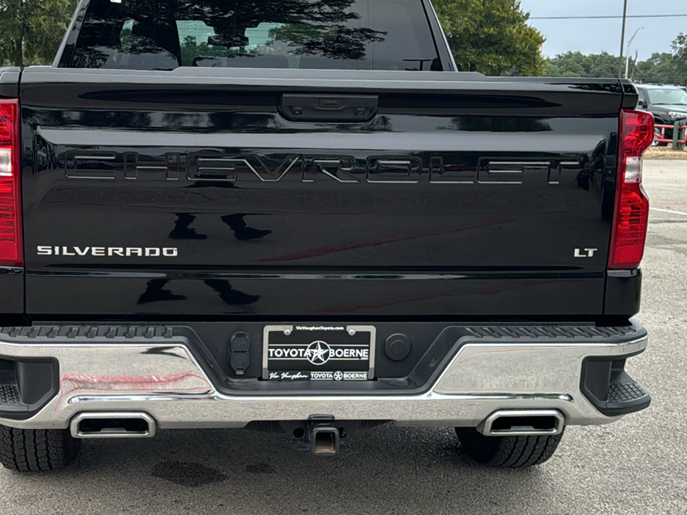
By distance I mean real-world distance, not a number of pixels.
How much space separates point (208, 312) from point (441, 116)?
3.12 feet

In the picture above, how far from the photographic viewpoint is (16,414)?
9.74 feet

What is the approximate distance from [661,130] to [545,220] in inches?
995

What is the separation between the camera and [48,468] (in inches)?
150

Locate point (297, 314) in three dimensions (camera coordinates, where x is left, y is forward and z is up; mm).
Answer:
(145, 3126, -181)

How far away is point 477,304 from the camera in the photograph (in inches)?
127

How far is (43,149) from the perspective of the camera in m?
2.88

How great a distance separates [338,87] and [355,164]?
0.24 meters

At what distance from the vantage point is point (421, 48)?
14.9ft

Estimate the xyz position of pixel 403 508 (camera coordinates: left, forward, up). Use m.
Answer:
(-0.22, 3.73, -0.94)

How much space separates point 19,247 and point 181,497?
128cm

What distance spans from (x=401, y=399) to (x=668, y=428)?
7.23 feet

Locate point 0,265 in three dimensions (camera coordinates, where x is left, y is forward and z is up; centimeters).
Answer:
(105, 296, -3)

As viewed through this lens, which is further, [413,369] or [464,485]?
[464,485]

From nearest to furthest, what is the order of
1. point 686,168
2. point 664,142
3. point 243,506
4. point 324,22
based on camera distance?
point 243,506 < point 324,22 < point 686,168 < point 664,142

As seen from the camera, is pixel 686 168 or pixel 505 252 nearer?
pixel 505 252

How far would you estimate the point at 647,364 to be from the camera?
582 cm

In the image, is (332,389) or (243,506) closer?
(332,389)

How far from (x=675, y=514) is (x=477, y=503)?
29.0 inches

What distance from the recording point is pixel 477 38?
7725 cm

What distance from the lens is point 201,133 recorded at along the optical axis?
2954mm

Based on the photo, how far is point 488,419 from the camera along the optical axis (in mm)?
3176

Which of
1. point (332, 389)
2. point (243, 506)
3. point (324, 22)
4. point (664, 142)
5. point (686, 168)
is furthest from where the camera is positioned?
point (664, 142)
